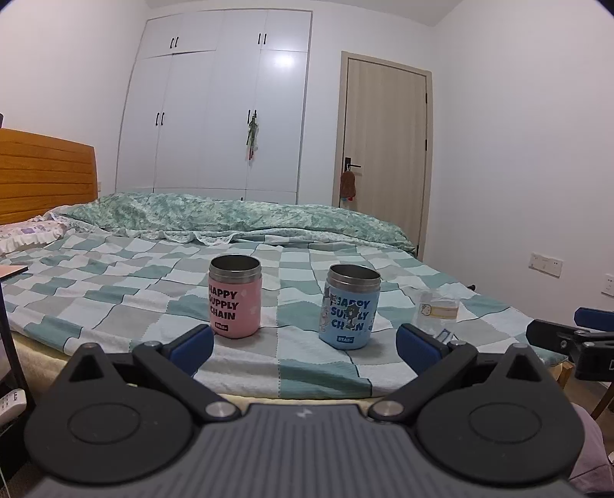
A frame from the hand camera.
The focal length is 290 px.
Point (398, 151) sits 2.4 m from the camera.
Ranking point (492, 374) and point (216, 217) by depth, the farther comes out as point (216, 217).
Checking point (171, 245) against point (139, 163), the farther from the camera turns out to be point (139, 163).
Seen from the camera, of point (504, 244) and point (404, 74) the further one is point (404, 74).
